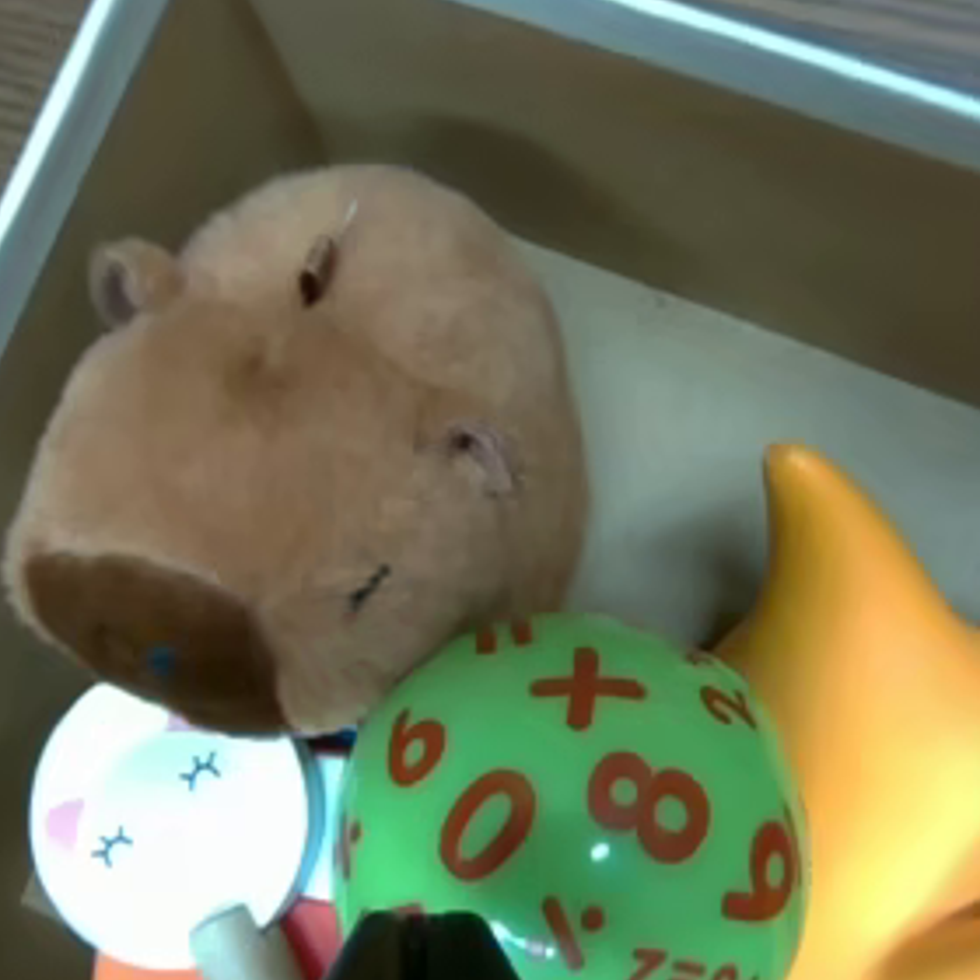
For a two-finger grasp, how wide is the brown plush?
8.9 centimetres

What distance separates the green ball located at (x=572, y=803) from the orange toy located at (x=946, y=722)?
7.2 centimetres

What's the camera's distance to the brown plush?
14.3 centimetres

Which is closer: the orange toy, the green ball?
the green ball

